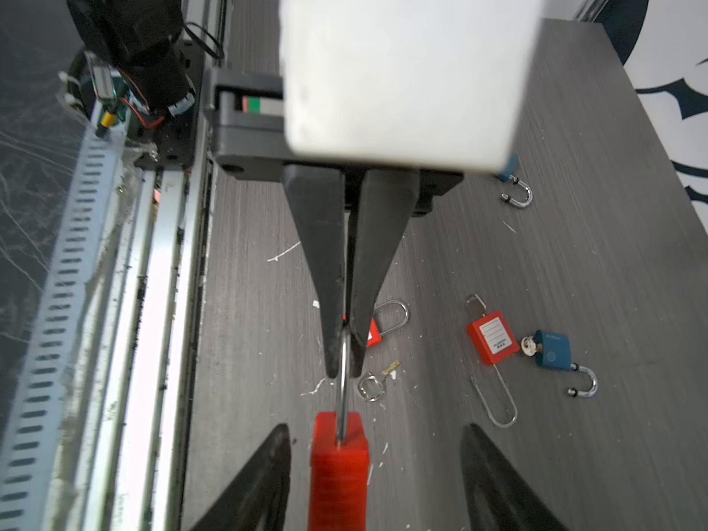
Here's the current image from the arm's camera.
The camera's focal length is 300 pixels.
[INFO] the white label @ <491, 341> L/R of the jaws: Right.
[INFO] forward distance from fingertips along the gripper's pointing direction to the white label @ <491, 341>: 19.1 centimeters.
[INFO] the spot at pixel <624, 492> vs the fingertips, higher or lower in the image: Lower.
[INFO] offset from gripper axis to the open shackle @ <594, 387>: 25.0 centimeters to the right / 18.1 centimeters down.
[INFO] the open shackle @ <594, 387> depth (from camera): 34.0 centimeters.
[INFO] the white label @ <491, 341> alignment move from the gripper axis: 12.5 centimeters to the right / 12.5 centimeters down.
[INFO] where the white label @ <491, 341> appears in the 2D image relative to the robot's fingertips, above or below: Above.
